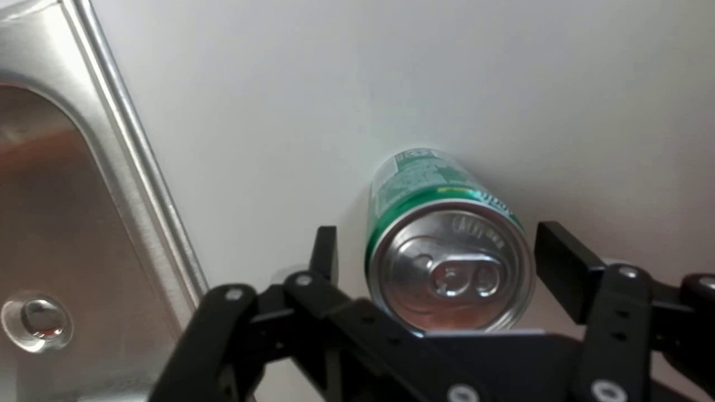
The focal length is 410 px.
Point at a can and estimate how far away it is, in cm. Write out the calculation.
Location: (450, 274)
Opposite edges: (367, 243), (524, 236)
Apparent size = √((524 − 367)² + (243 − 236)²) = 157 px
Actual size ≈ 5.6 cm
Distance from the camera = focal length × actual size / apparent size = 410 × 5.6 / 157 = 14.6 cm
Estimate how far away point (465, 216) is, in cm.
14.4
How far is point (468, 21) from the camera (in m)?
0.20
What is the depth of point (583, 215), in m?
0.23
